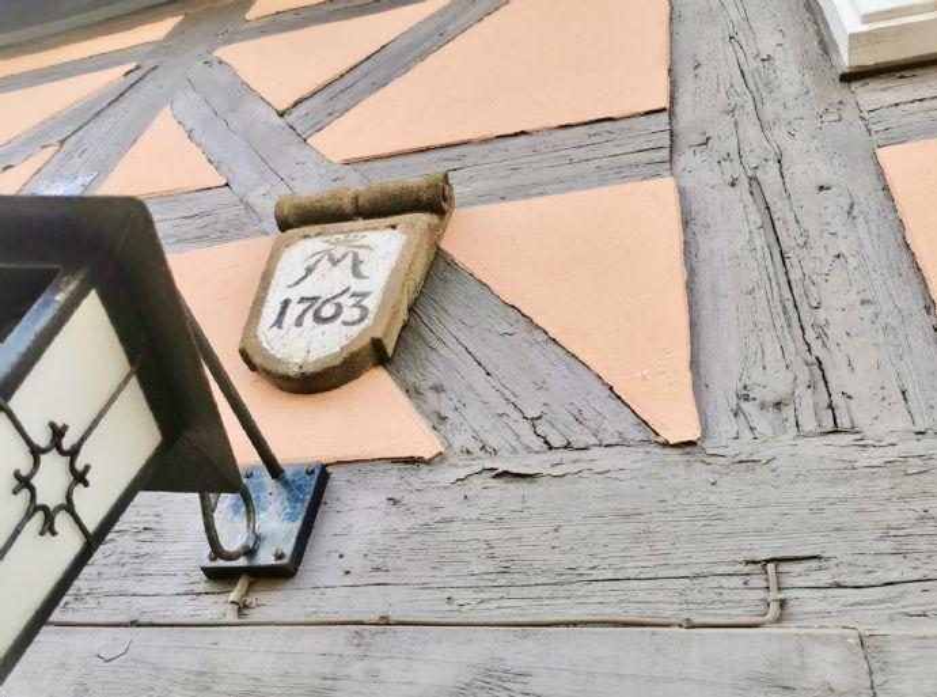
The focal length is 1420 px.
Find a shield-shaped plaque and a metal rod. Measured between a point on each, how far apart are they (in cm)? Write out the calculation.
Shield-shaped plaque: pixel (344, 280), depth ~ 221.1 cm
Metal rod: pixel (488, 621), depth ~ 176.9 cm
Offset in the image plane ~ 49.6 cm
Depth offset = 221.1 - 176.9 = 44.2 cm
Distance = sqrt(offset in the image plane**2 + depth offset**2) = sqrt(49.6**2 + 44.2**2) = 66.4 cm
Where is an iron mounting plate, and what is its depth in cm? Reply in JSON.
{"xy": [272, 521], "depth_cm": 193.8}
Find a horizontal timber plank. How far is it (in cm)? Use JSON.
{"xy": [543, 161], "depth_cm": 250.0}
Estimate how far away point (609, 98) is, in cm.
259.7
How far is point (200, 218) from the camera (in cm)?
267.1
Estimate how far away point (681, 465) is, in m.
1.89
